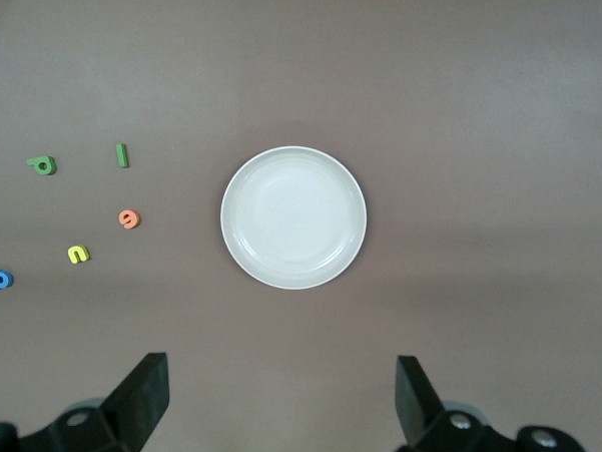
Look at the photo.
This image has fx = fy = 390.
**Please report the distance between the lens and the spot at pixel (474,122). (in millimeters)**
I'd estimate 518 mm.

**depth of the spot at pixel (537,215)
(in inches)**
Somewhere near 21.3 in.

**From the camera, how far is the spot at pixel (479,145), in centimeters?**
About 52.4 cm from the camera.

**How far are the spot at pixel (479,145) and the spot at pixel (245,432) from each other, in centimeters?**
I'd say 56.4 cm.

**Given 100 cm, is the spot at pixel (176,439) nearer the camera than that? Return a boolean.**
True

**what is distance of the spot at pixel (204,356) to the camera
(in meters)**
0.600 m or so.

